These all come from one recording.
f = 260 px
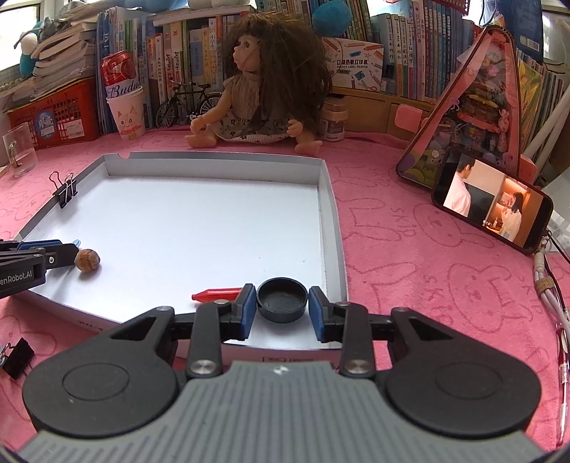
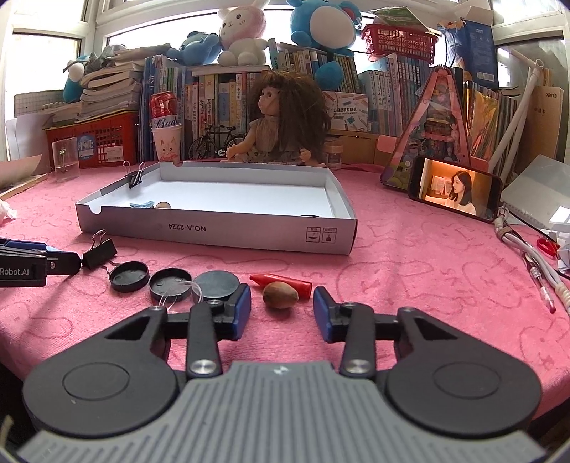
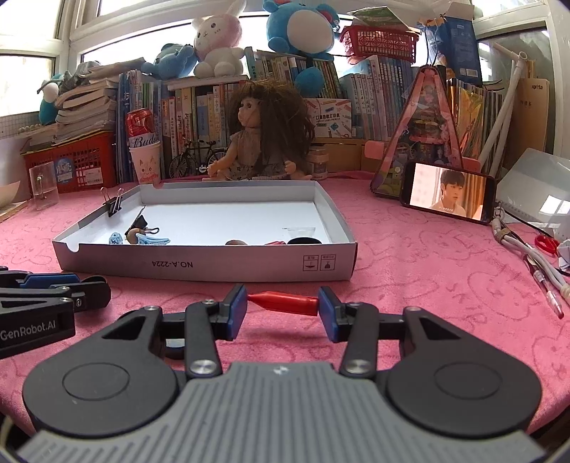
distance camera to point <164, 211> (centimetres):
37.1
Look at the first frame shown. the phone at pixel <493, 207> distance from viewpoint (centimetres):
24.4
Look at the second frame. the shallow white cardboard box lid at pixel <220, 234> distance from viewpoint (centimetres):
23.2
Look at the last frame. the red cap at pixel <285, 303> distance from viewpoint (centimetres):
14.6
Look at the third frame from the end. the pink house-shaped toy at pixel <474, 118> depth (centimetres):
24.7
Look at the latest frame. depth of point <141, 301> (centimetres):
18.3
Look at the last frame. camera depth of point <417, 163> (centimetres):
39.1
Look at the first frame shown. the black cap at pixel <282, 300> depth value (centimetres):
16.2
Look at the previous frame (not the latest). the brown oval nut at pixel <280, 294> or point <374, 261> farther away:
point <374, 261>
